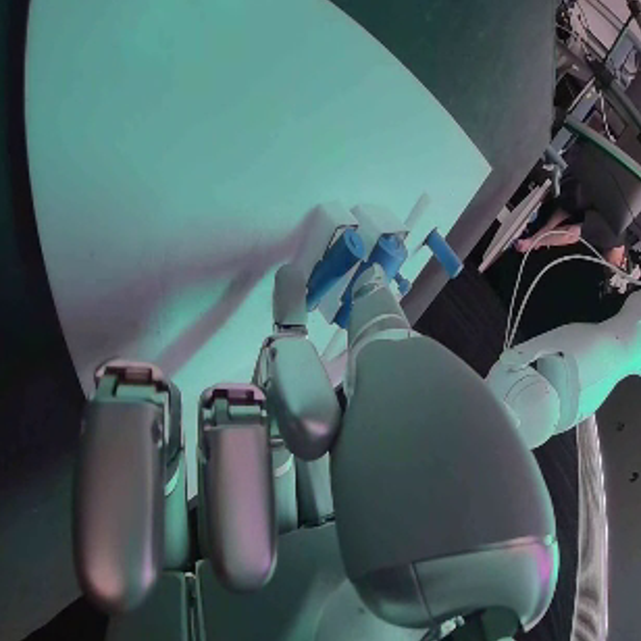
How far off is the surface at (323, 55) from whoever took this picture?
A. 17.9 cm B. 5.4 cm C. 12.0 cm D. 8.0 cm
Answer: D.
How far off is the surface at (369, 134) from whoever took this picture?
A. 12.2 cm B. 21.7 cm
Answer: A.
How far off is the surface at (579, 336) from whoever took this picture?
A. 77.3 cm B. 45.9 cm C. 27.2 cm D. 130.5 cm
Answer: C.
How far off is the surface at (473, 344) from whoever took this picture?
A. 252.0 cm B. 528.5 cm C. 364.9 cm D. 174.0 cm
Answer: D.
How far off is the surface at (525, 123) from whoever took this picture?
A. 13.9 cm B. 27.0 cm
Answer: B.
How far off is the surface at (450, 265) from whoever took this picture?
A. 17.9 cm B. 35.3 cm C. 25.1 cm D. 12.7 cm
Answer: C.
In three-dimensional space, how far apart are the surface at (473, 344) and the surface at (525, 123)?
A. 278.3 cm B. 170.1 cm
Answer: B.
Determine whether the surface at (402, 242) is positioned at a distance of less than 30 cm from the camera.
A. Yes B. No
Answer: A.
